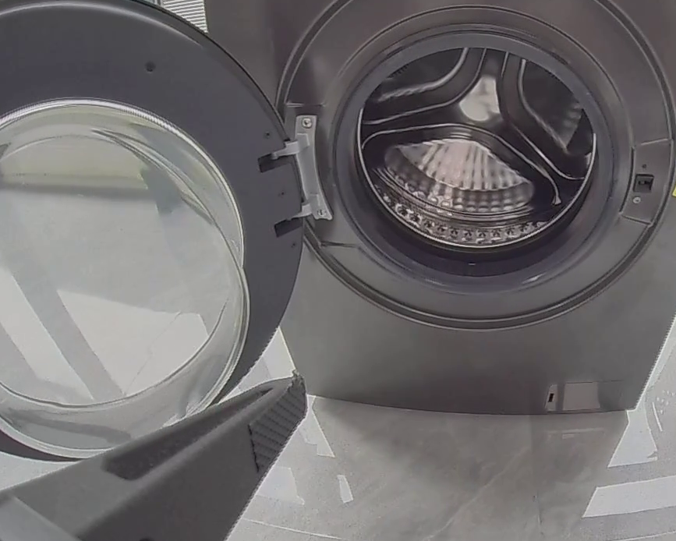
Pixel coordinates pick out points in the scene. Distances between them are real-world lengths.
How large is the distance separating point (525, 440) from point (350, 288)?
0.40m

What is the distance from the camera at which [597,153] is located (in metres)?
0.35

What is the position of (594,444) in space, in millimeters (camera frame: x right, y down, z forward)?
(398, 318, 584)

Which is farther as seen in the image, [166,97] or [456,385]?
[456,385]

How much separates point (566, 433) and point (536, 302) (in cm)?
30.0

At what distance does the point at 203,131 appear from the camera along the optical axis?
369 millimetres

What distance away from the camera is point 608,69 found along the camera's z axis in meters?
0.29

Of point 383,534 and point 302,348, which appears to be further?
point 302,348

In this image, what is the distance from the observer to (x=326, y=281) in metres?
0.57

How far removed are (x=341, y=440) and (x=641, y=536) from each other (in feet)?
1.63

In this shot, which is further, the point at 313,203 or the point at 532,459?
the point at 532,459

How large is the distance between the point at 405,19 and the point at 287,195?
0.22 meters

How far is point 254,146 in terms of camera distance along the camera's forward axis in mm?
403

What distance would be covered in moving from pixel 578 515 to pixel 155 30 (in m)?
0.78

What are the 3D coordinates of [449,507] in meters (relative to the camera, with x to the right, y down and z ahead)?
(0.142, 0.369, 0.585)

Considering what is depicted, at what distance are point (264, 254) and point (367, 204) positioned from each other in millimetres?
143

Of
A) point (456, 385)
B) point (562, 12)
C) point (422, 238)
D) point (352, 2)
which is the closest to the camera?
point (562, 12)

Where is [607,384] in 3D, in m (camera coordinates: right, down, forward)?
(0.408, 0.205, 0.556)

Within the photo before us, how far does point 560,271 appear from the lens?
45.1cm

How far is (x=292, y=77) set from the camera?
414 millimetres

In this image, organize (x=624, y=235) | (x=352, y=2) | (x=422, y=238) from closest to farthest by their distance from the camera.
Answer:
(x=352, y=2) → (x=624, y=235) → (x=422, y=238)

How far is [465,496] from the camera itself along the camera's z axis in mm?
591

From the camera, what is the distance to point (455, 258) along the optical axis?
54.0cm
